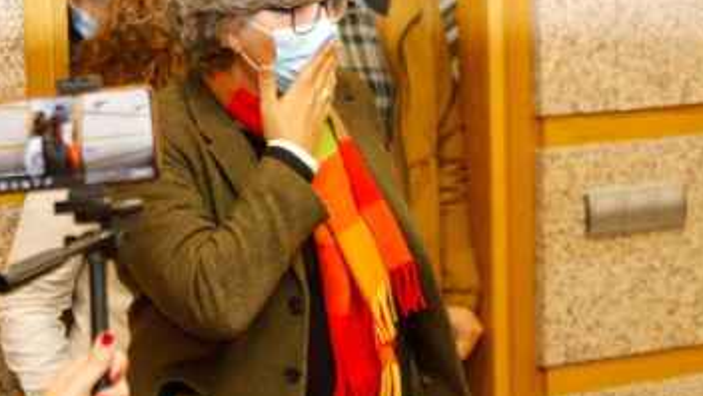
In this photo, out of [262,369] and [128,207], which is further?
[262,369]

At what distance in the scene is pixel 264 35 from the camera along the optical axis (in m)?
2.10

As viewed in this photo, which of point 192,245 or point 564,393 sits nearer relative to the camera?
point 192,245

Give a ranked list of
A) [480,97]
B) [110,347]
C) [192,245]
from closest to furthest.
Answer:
[110,347], [192,245], [480,97]

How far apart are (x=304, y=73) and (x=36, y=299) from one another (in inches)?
18.4

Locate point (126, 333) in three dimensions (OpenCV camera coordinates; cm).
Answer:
(-30, 18, 223)

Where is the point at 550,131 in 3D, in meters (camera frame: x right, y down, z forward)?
(0.31, -0.11, 2.68)

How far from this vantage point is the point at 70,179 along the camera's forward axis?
5.10ft

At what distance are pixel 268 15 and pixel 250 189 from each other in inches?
8.9

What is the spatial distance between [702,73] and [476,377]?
2.02 feet

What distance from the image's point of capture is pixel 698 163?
2.78 m

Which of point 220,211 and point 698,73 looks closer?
point 220,211

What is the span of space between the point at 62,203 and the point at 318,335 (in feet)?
1.94

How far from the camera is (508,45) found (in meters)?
2.65

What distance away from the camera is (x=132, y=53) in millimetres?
2323

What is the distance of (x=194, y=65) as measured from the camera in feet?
7.13

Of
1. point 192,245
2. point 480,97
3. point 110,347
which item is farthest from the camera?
point 480,97

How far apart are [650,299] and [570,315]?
15cm

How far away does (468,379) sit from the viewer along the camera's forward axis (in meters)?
2.80

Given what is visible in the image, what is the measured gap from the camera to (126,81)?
2339 millimetres

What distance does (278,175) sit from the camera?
2033 mm

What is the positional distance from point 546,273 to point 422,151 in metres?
0.28

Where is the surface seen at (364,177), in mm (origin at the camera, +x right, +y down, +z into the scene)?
(17, -28, 2222)
